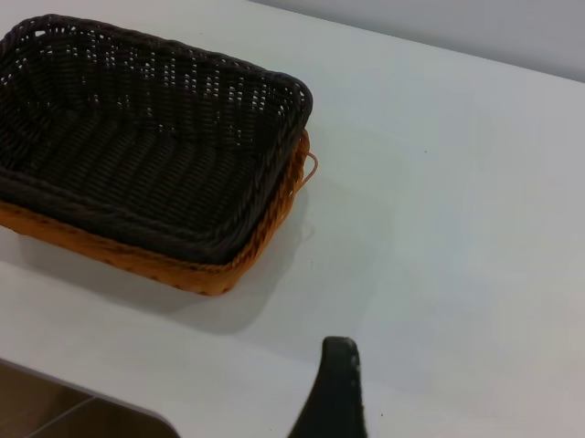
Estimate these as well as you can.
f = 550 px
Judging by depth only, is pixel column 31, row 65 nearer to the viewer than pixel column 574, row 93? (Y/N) Y.
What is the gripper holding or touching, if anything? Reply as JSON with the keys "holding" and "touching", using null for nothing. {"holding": null, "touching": null}
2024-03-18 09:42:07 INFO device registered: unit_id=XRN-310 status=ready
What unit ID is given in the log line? The unit ID in the log line is XRN-310.
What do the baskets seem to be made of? They seem to be made of woven wicker or a wicker-like plastic.
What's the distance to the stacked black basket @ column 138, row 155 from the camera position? 60 cm.
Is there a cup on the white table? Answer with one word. No
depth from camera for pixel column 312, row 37 76 cm.
